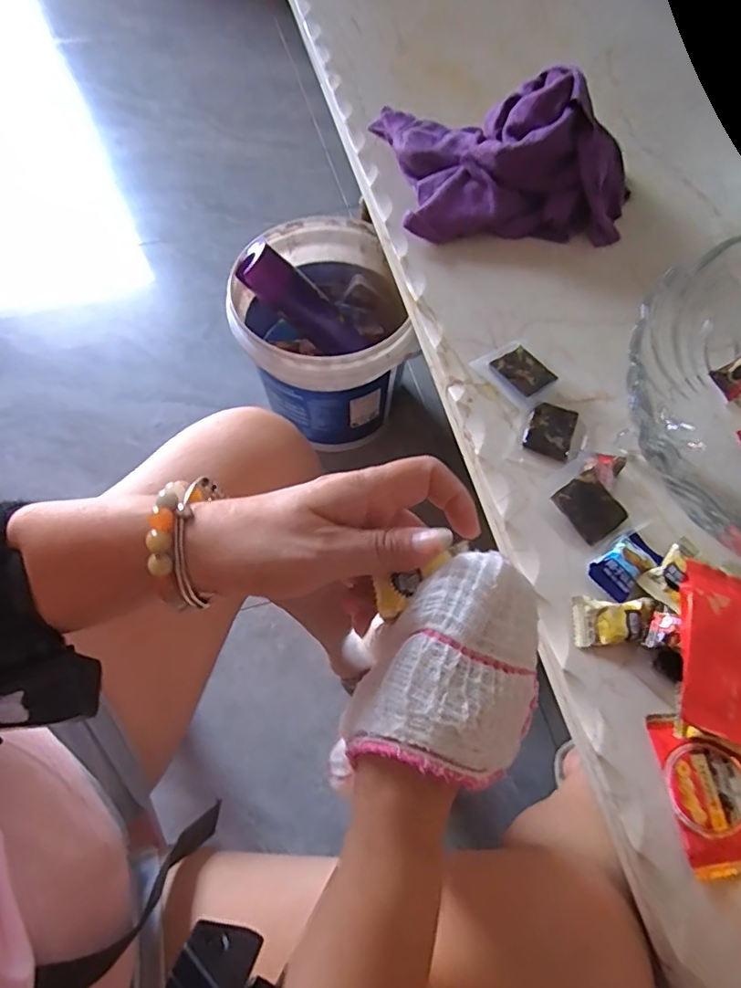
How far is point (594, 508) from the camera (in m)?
0.360
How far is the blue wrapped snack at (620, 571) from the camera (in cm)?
34.9
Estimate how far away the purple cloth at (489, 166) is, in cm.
47.5
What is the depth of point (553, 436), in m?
0.396
